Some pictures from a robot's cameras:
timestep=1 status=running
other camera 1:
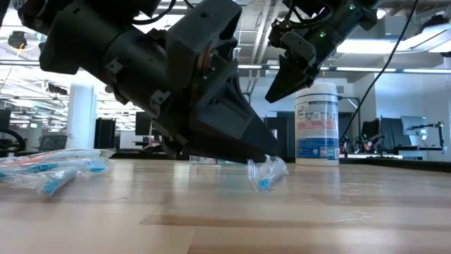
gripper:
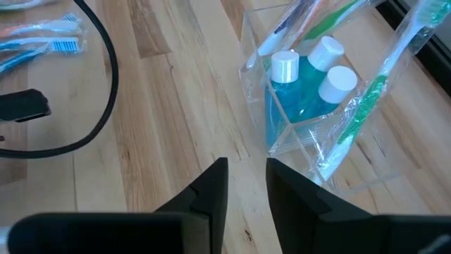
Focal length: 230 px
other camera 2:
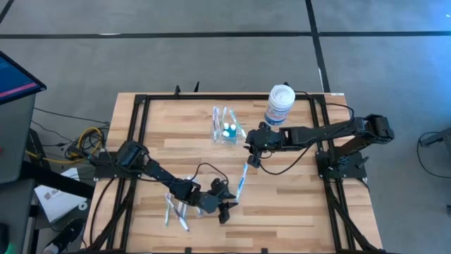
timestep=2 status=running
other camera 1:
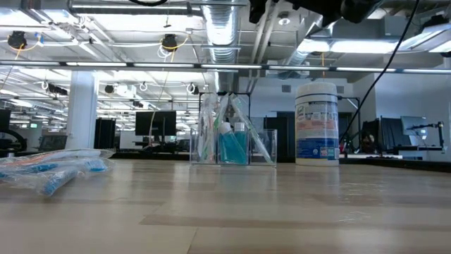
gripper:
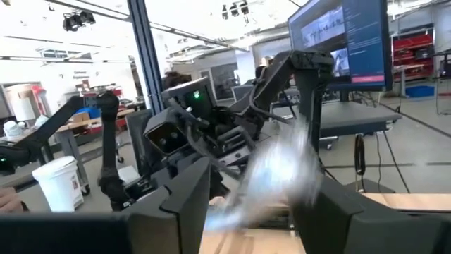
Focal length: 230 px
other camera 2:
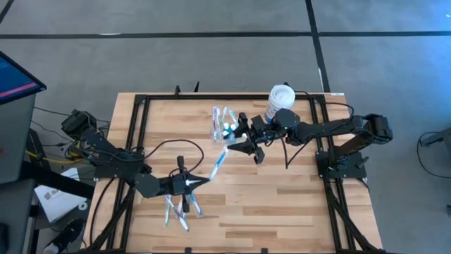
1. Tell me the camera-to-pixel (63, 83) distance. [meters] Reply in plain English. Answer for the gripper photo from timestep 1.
The camera is 0.268 metres from pixel (63, 83).
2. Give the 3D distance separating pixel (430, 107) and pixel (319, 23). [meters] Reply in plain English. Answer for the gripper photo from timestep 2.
It's about 5.002 metres.
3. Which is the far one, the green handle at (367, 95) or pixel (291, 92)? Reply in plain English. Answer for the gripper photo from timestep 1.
The farther one is pixel (291, 92).
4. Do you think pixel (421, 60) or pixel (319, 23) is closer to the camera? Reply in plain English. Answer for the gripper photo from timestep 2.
Pixel (319, 23) is closest.
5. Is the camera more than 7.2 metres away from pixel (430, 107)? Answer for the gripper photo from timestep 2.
No.
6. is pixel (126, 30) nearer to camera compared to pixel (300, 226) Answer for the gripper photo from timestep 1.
No.
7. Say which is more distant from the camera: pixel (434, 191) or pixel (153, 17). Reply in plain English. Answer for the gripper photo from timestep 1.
The farther one is pixel (153, 17).
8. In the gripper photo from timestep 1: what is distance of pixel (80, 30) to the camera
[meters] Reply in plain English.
0.293 metres from the camera.
